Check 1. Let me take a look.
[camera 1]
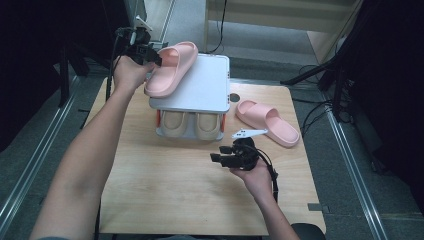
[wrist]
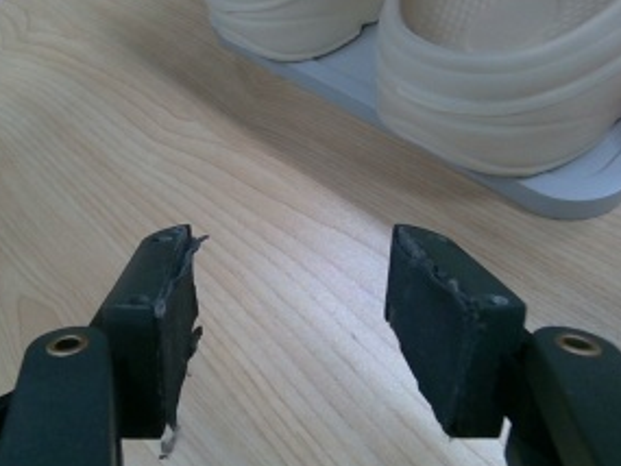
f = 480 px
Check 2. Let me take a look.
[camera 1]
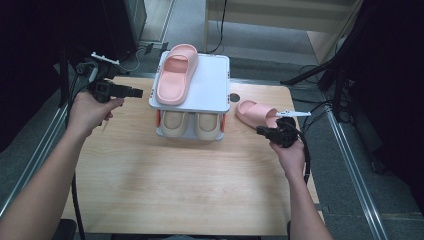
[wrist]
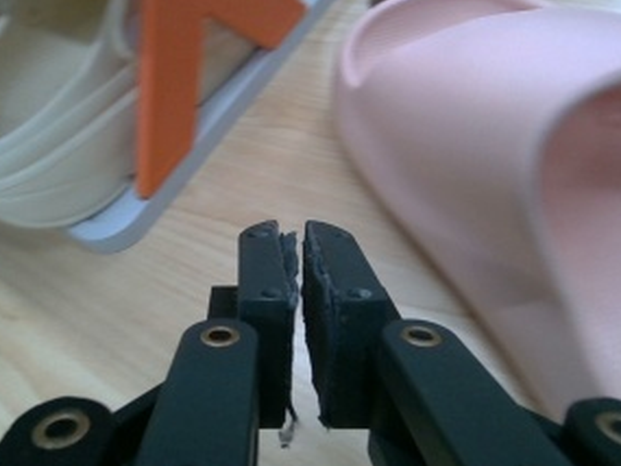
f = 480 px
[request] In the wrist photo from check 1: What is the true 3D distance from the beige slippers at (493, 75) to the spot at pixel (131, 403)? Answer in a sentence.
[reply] That's roughly 13.3 centimeters.
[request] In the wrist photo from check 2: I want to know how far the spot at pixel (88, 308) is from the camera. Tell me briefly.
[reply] 20.3 centimeters, roughly.
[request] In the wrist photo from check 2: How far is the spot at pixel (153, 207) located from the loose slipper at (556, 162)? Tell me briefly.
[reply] Around 16.8 centimeters, point to point.
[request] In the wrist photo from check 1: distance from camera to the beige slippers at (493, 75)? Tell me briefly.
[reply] About 14.7 centimeters from the camera.
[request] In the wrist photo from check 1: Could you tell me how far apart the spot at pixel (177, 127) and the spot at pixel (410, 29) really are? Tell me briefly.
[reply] About 14.1 centimeters, straight-line.
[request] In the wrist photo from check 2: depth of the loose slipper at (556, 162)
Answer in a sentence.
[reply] I'd estimate 18.9 centimeters.
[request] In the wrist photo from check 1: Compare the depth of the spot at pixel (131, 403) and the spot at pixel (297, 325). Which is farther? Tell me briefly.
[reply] Farther: the spot at pixel (297, 325)
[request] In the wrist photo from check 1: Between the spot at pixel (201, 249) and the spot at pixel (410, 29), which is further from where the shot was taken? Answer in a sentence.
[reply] The more distant is the spot at pixel (201, 249).
